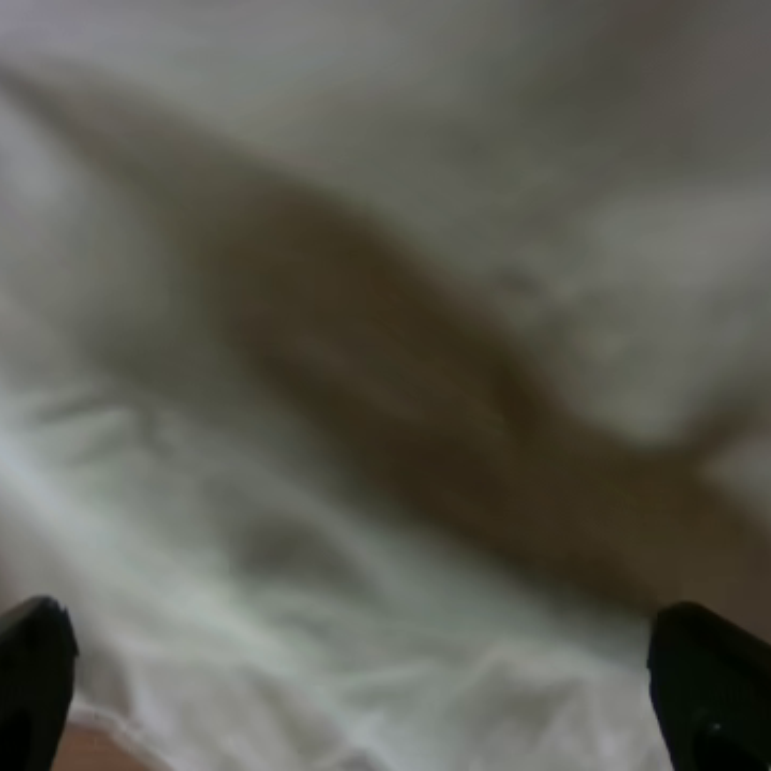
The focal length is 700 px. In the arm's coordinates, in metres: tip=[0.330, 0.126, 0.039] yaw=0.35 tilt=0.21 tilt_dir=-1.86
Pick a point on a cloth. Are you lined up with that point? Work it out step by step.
Cloth: at (720, 189)
Going straight down, the gripper lands at: (391, 433)
Error right in the image: about 0.046 m
Error up in the image: about 0.049 m
Image right, in the arm's axes = (cos(yaw), sin(yaw)) = (cos(0.35), sin(0.35)) = (0.939, 0.343)
Image up, in the arm's axes = (-sin(yaw), cos(yaw)) = (-0.343, 0.939)
Move = error right * image right + error up * image up = 0.046 * (0.939, 0.343) + 0.049 * (-0.343, 0.939) = (0.026, 0.062) m
New position = tip + move = (0.330, 0.126) + (0.026, 0.062) = (0.356, 0.188) m
Distance to move = sqrt(0.026^2 + 0.062^2) = 0.067 m
Lined up (within 0.02 m)? 0.067 >= 0.02, so no
